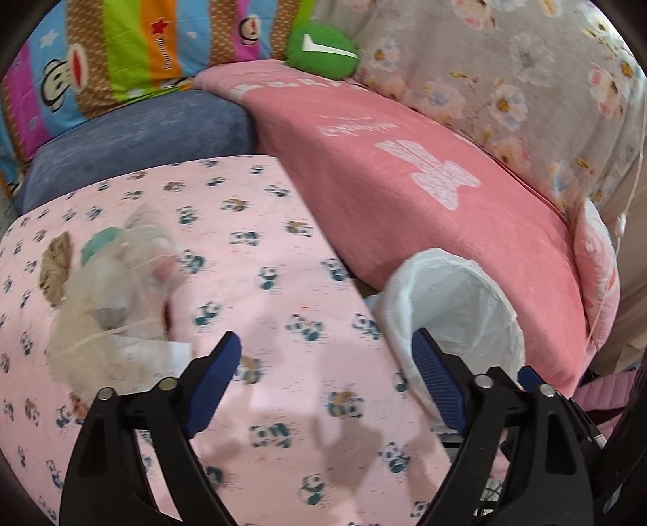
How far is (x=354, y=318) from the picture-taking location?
0.275m

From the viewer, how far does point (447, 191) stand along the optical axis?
444mm

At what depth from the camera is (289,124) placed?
52.3cm

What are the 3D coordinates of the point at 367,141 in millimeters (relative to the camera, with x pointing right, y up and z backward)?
(93, 262, -487)

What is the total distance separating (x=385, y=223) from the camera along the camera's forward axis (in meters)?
0.460

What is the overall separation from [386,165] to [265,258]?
0.295 m

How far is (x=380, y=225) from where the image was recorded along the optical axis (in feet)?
1.548

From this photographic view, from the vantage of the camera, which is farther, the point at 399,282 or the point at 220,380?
the point at 399,282

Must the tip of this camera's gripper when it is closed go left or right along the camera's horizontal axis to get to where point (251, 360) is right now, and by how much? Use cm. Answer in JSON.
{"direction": "left", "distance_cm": 6.9}

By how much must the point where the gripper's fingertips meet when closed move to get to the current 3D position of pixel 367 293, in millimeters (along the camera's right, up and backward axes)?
(99, -34, -432)

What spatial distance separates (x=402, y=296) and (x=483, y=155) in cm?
81.9

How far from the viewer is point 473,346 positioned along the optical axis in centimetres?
37.0

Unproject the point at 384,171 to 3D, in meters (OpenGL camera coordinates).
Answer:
(0.112, 0.168, -0.430)

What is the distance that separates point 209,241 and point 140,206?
0.468 feet

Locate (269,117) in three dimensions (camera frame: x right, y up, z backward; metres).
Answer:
(-0.141, 0.378, -0.557)

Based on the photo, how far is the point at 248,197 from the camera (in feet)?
1.177

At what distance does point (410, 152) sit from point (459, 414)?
57.5 cm

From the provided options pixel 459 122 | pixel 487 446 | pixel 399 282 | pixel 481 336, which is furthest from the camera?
pixel 459 122

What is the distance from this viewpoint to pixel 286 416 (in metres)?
0.193

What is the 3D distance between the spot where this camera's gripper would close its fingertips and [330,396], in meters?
0.125

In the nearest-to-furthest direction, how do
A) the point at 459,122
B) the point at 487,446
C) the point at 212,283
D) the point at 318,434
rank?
the point at 487,446
the point at 318,434
the point at 212,283
the point at 459,122

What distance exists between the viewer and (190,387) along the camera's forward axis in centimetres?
7.1

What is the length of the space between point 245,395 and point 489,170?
87.0cm

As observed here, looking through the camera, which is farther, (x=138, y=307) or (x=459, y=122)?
(x=459, y=122)

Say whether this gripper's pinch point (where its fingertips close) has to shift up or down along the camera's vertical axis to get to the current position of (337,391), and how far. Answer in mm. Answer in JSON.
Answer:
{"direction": "down", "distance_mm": 90}

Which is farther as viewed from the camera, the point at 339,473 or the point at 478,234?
the point at 478,234

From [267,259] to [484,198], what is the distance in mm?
518
